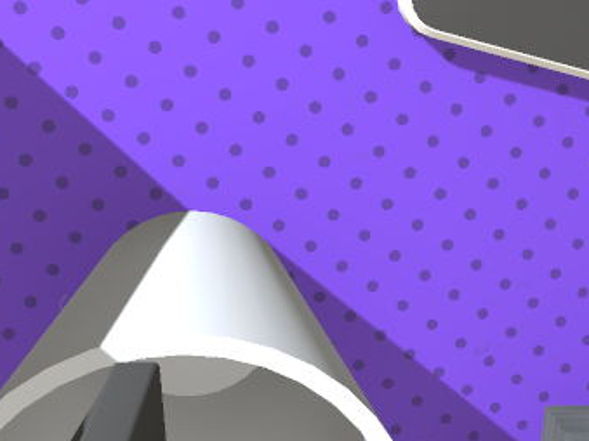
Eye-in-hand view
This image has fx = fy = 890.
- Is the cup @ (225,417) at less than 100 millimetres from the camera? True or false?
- False.
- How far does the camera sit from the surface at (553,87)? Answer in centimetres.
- 21.9 centimetres.
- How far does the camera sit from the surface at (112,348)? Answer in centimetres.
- 12.3 centimetres.
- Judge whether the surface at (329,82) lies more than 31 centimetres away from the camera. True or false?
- False.
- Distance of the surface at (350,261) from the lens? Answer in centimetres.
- 22.7 centimetres.
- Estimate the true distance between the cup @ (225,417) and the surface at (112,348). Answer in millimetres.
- 100 millimetres.
